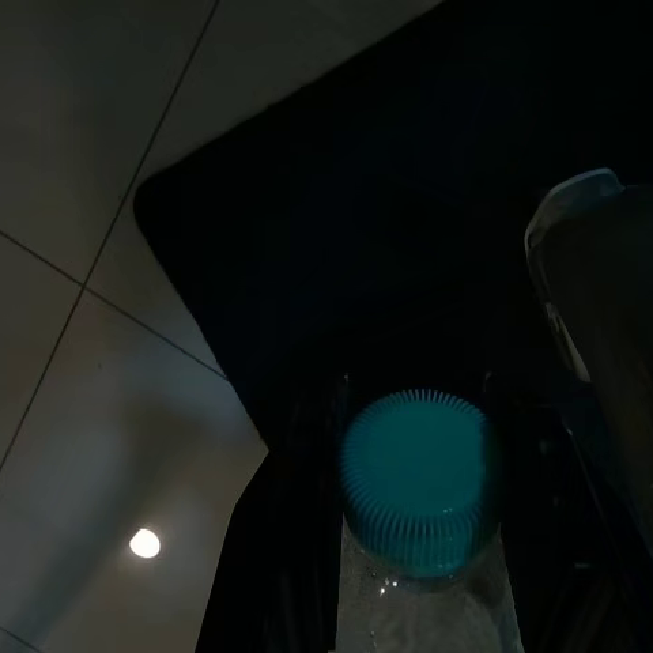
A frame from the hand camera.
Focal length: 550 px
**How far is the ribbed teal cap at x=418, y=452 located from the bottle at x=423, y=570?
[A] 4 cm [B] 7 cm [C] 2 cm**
C

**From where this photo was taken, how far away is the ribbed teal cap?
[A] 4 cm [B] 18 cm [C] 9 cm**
C

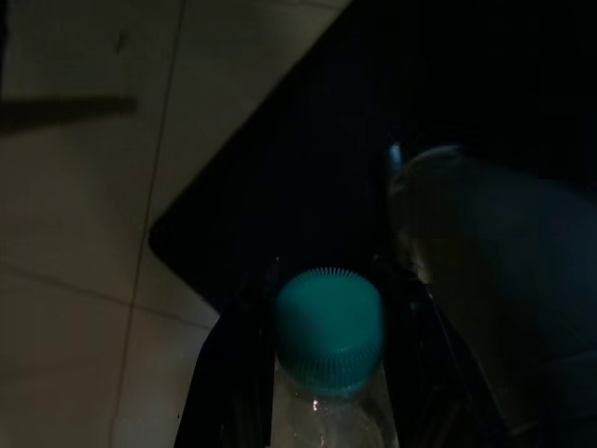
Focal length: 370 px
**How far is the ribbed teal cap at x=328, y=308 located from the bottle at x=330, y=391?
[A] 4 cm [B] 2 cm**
B

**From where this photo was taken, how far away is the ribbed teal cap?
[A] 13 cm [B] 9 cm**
B

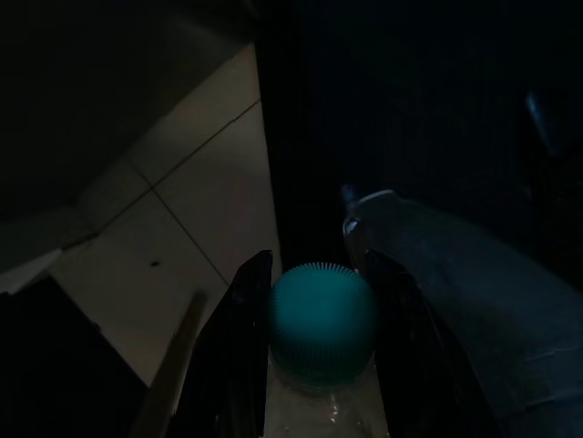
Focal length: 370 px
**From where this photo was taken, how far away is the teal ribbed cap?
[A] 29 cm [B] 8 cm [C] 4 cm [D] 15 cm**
B

